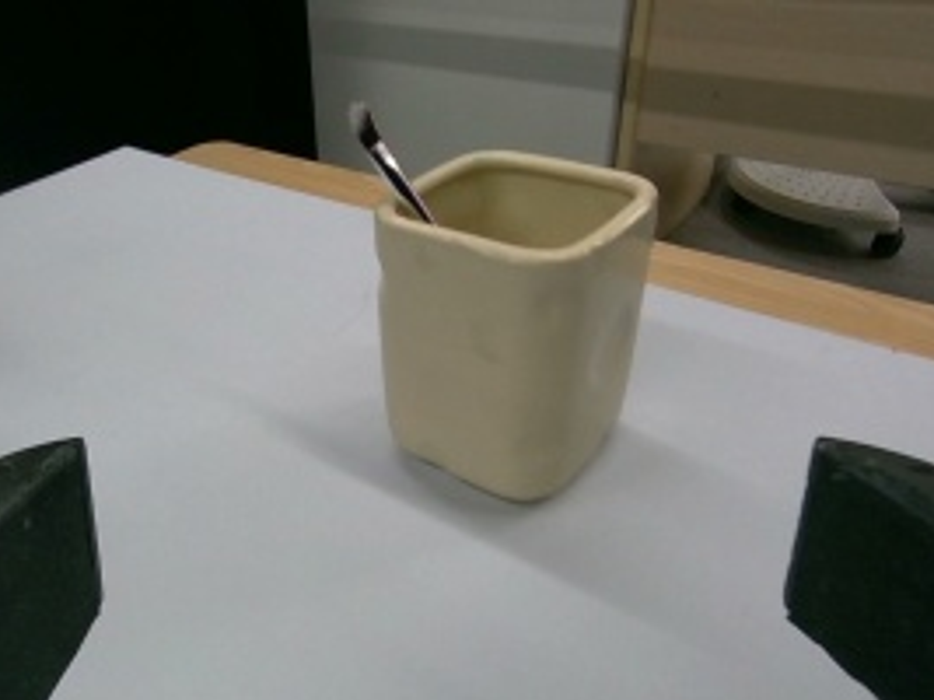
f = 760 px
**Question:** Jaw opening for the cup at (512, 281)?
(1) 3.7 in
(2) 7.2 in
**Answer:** 1

